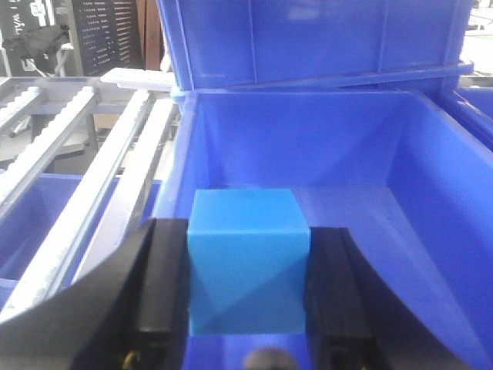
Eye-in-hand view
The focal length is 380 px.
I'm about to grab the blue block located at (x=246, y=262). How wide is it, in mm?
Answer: A gripper closing on the blue block located at (x=246, y=262) needs an opening of about 32 mm.
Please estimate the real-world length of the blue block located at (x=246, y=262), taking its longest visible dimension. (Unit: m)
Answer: The object referred to as the blue block located at (x=246, y=262) is roughly 0.046 m long.
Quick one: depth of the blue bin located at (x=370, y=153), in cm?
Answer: The camera is separated from the blue bin located at (x=370, y=153) by 61.9 cm.
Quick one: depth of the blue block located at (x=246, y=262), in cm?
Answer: The z-distance from the camera to the blue block located at (x=246, y=262) is 10.8 cm.
